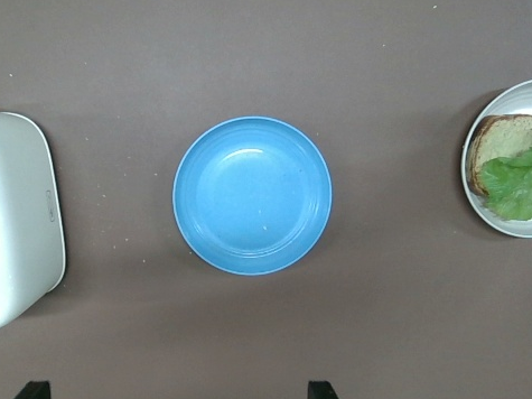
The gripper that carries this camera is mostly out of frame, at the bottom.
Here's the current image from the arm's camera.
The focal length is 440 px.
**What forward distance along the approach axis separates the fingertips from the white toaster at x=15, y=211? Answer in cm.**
26.6 centimetres

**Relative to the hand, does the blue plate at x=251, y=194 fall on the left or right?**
right

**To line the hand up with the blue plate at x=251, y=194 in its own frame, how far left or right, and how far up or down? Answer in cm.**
6.4 centimetres right, then 6.7 centimetres up

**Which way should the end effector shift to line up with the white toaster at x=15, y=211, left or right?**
left

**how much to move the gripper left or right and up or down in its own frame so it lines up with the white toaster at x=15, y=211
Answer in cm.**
18.0 centimetres left, then 5.3 centimetres up

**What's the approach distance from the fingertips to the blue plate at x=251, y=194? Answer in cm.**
40.1 centimetres

